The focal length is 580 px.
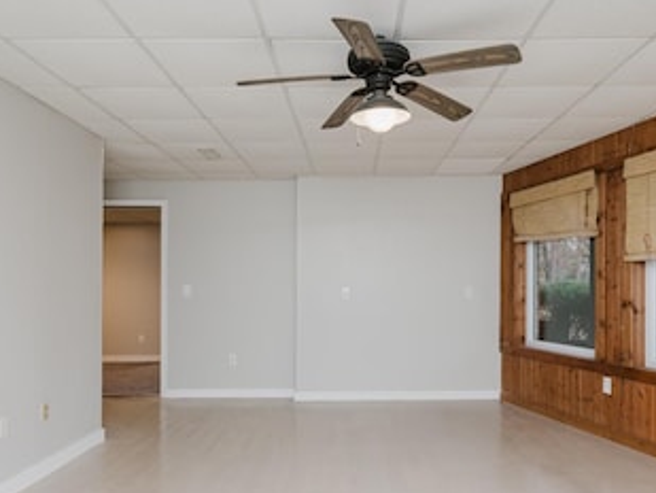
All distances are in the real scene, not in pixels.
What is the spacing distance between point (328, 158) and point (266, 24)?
9.00ft

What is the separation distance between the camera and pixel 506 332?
603cm

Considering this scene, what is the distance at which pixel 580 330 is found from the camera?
5.17 m

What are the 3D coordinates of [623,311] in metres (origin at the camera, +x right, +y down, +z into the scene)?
(2.36, 0.52, 4.44)

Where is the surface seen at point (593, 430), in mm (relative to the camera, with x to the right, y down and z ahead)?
(2236, 1547, 4631)

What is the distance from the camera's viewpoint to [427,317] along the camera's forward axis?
20.3 ft

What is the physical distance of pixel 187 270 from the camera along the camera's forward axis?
21.6ft

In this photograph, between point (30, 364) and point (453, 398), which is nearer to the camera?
point (30, 364)

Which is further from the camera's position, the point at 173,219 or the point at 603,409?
the point at 173,219

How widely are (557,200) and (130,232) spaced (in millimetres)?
6753

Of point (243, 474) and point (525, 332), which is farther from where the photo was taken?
point (525, 332)

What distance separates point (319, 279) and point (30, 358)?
314cm

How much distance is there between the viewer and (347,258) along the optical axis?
6.28 meters

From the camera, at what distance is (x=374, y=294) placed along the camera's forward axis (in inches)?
246

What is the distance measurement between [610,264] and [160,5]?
3.84 meters

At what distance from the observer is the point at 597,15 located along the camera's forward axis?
2.56 m

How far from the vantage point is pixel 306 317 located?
6258 millimetres

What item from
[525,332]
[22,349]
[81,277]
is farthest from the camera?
[525,332]

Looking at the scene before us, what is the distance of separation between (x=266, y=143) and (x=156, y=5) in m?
2.34

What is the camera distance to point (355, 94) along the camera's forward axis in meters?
2.82

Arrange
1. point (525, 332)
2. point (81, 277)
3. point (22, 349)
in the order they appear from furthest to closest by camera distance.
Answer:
point (525, 332) → point (81, 277) → point (22, 349)

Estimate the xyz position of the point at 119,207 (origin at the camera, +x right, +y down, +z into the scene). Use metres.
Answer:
(-2.32, -0.42, 6.63)

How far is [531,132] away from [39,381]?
3985mm
